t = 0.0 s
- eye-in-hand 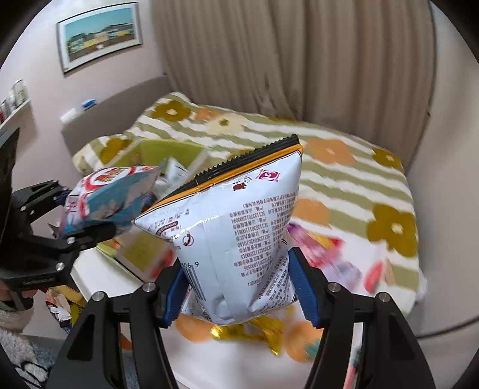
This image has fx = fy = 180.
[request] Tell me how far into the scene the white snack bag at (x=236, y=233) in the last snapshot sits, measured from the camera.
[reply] 8.7 centimeters
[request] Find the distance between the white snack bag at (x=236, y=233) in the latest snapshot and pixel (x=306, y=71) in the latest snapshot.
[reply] 130.3 centimeters
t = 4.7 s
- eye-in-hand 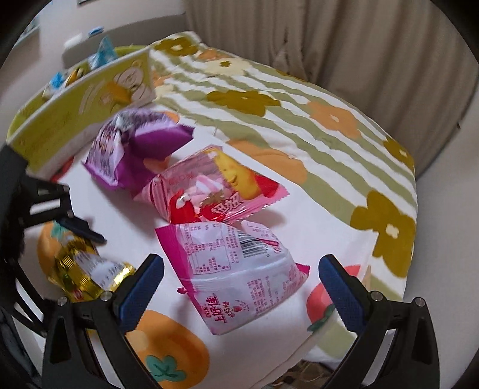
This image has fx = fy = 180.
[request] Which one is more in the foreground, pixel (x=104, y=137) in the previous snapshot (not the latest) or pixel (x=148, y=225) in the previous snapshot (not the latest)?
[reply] Pixel (x=148, y=225) in the previous snapshot (not the latest)
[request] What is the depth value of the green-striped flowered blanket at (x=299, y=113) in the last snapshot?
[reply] 65.1 centimeters
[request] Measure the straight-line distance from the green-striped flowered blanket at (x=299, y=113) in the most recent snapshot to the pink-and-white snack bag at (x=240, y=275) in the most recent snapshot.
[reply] 71.4 centimeters
